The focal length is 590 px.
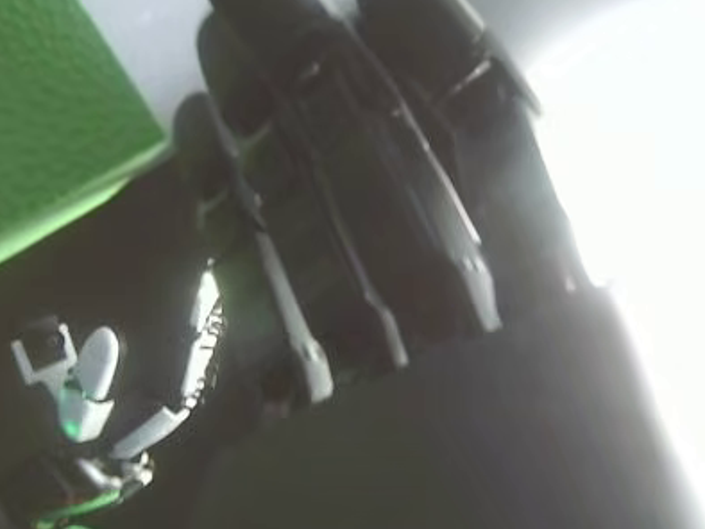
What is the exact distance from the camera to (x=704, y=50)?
1.388ft

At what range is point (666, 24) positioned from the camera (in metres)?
0.431

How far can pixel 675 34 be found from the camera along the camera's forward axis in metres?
0.429

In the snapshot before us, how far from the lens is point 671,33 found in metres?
0.430

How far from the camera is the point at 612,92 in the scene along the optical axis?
18.63 inches

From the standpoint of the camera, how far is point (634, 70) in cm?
45.6
